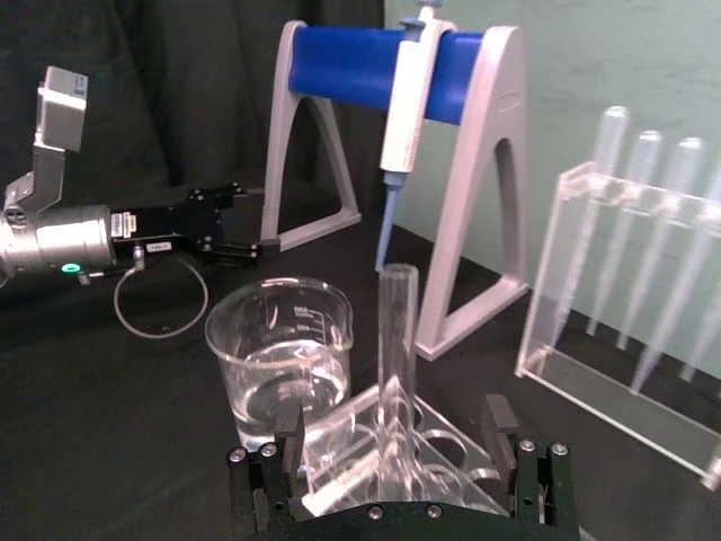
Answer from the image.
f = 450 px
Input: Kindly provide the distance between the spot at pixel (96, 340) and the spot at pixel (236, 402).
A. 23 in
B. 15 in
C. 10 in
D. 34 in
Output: C.
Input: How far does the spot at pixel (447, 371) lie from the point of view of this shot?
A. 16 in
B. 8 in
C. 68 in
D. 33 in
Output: A.
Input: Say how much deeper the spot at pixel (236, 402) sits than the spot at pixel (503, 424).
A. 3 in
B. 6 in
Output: B.
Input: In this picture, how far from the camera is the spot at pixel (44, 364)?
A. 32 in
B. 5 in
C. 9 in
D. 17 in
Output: D.
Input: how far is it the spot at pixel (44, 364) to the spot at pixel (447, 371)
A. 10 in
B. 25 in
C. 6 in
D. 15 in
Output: D.
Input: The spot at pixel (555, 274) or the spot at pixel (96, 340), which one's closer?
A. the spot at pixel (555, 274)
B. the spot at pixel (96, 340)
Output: A.
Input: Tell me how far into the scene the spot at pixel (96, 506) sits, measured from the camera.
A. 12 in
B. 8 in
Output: A.
